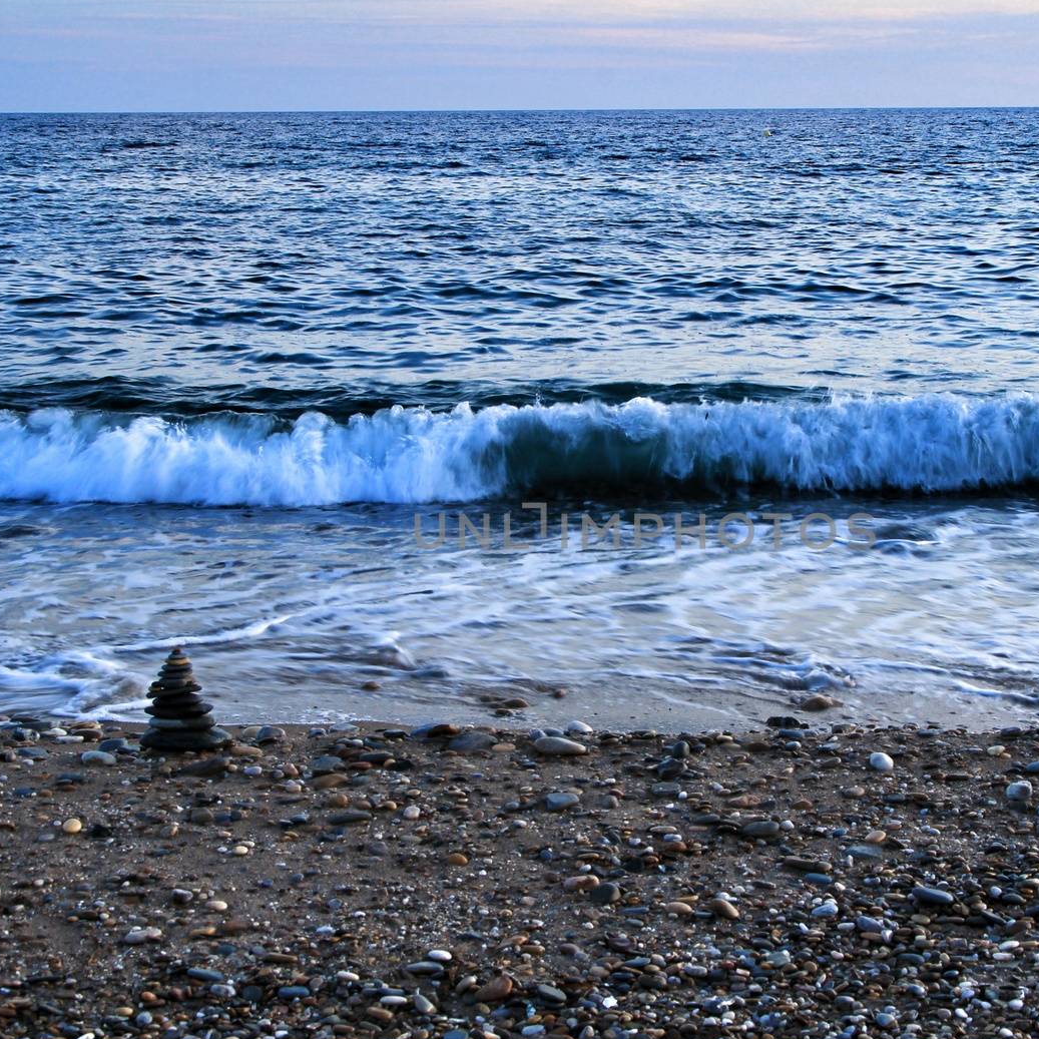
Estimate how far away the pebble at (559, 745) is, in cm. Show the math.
Opposite edges: (531, 746), (587, 746)
Real span ≈ 20.2 cm
Span in pixels = 587 − 531 = 56 px
Focal length ≈ 1320 px
Distance from the camera = focal length × real span ÷ span in pixels = 1320 × 20.2 ÷ 56 = 476.1 cm
